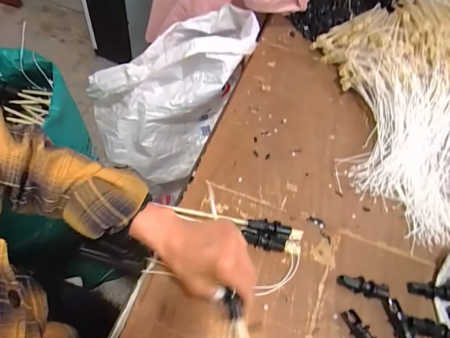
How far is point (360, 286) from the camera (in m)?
0.43
